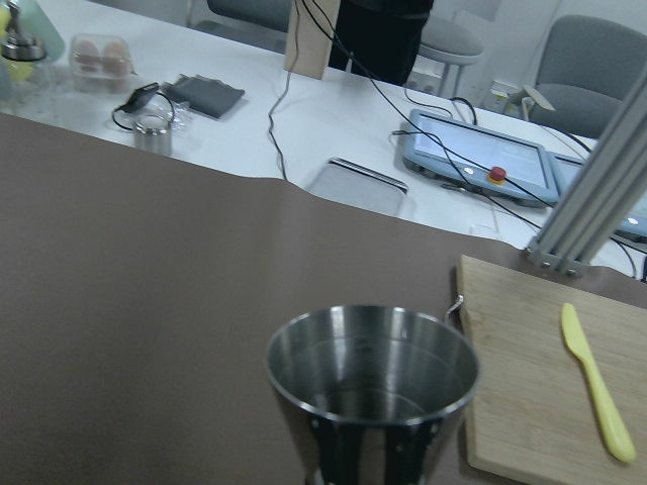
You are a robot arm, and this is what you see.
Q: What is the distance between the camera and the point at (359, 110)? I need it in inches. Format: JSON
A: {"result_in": 41}
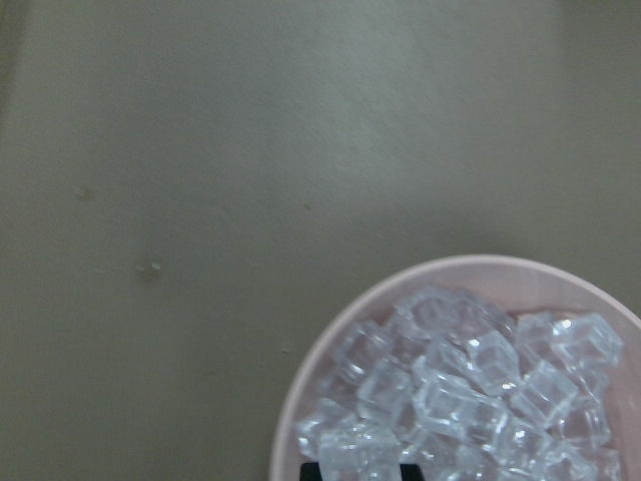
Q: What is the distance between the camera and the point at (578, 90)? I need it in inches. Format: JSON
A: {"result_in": 14}
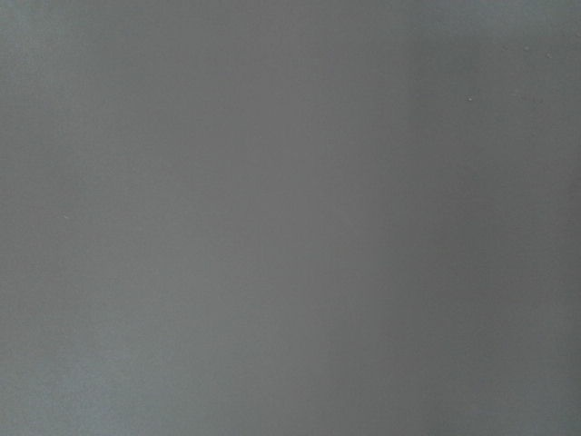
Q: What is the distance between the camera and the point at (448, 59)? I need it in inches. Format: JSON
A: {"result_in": 15}
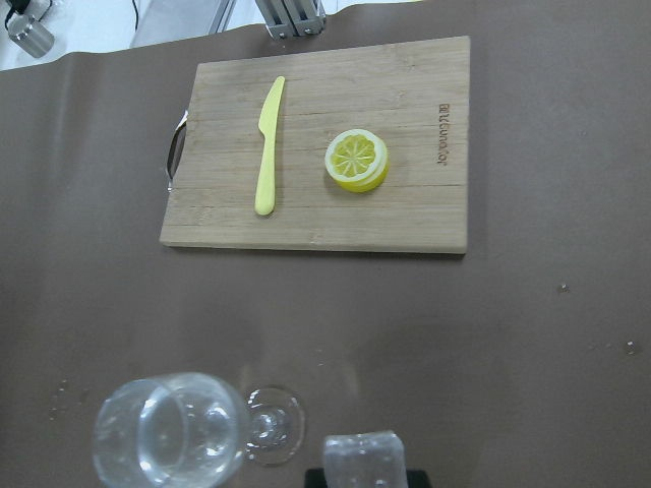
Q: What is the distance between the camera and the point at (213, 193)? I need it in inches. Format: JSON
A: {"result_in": 21}
